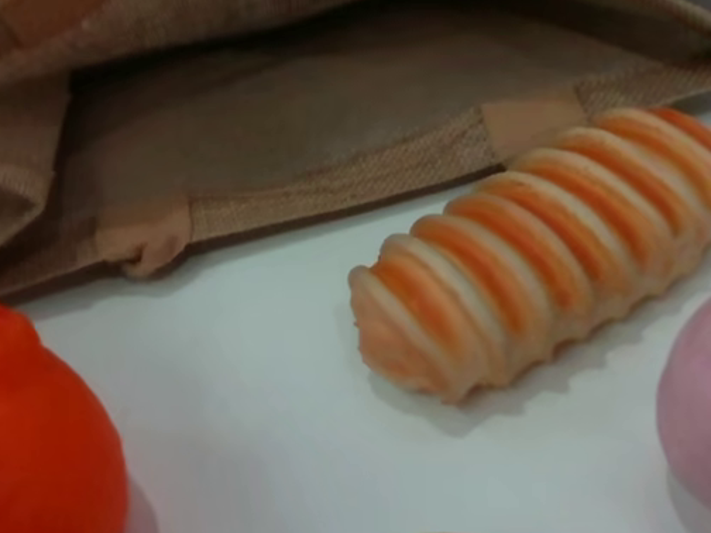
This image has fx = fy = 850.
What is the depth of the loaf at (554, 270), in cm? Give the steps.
Actual size ≈ 5.7 cm
Opposite edges: (495, 176), (592, 330)
Size in the image = sqrt((592 - 495)^2 + (330 - 176)^2) = 182 px
Distance = focal length * actual size / size in the image = 850 * 5.7 / 182 = 26.6 cm
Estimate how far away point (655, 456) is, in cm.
23.0
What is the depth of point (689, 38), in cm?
36.2
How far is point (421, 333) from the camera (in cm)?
24.1
